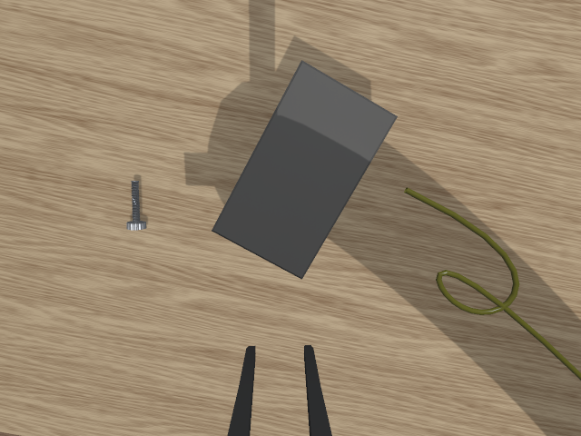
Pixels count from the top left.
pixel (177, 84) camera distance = 22.9 cm.
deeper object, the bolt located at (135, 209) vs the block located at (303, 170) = The bolt.
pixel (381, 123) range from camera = 17.6 cm.
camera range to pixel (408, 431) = 27.0 cm.
